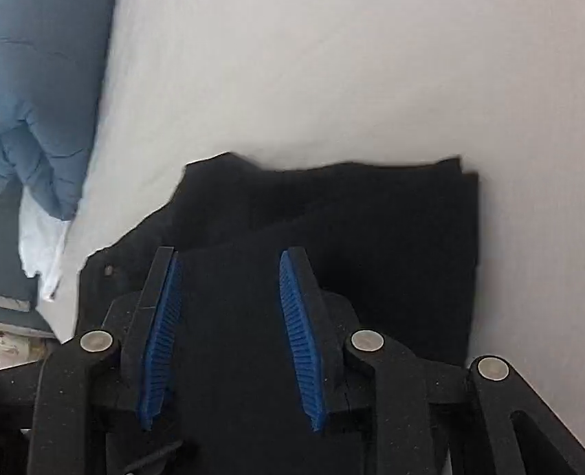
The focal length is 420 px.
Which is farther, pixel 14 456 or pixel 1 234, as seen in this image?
pixel 1 234

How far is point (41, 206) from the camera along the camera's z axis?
3.135 ft

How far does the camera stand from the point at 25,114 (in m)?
0.704

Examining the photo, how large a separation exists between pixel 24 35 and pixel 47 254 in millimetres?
619

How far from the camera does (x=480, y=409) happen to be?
0.072 m

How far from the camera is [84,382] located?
69mm

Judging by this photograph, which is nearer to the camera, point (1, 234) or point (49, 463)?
point (49, 463)

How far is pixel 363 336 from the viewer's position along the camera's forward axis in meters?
0.092

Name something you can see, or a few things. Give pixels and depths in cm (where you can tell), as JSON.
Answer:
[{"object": "rolled blue duvet", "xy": [27, 72], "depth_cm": 69.7}, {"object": "jeans", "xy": [379, 238]}]

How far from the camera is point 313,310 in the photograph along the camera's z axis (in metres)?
0.100

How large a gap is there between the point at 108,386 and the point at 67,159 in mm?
891

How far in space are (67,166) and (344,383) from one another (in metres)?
0.916

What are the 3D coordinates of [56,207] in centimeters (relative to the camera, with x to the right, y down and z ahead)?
(-59.4, -5.7, 94.8)

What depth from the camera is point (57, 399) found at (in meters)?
0.064

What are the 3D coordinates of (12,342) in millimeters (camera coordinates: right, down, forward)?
(-1169, 513, 1493)

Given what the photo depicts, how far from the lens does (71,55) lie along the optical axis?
782 millimetres

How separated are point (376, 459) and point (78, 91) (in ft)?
3.060
